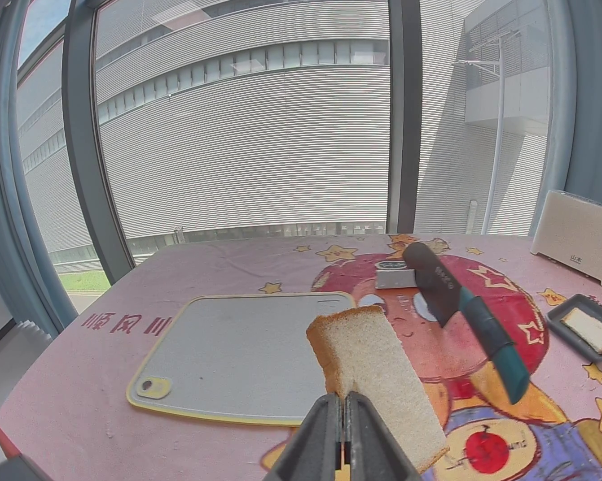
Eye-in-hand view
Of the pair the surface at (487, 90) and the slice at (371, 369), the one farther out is the surface at (487, 90).
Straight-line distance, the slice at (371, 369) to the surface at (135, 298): 47 centimeters.
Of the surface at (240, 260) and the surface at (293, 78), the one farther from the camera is the surface at (293, 78).
